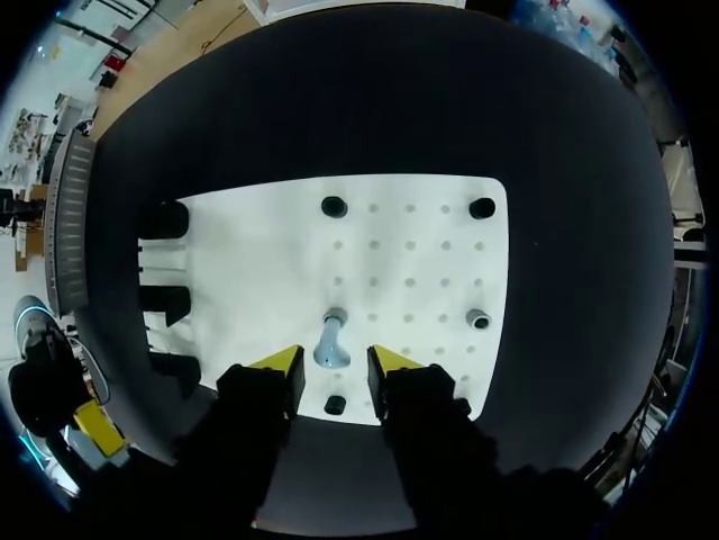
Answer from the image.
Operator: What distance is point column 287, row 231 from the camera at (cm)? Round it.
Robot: 13 cm
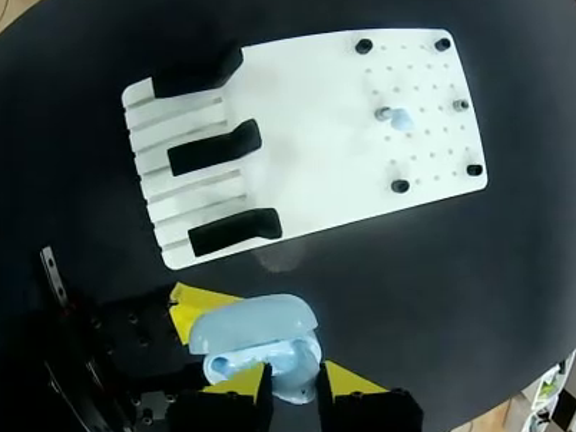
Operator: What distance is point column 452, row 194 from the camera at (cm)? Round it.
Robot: 24 cm
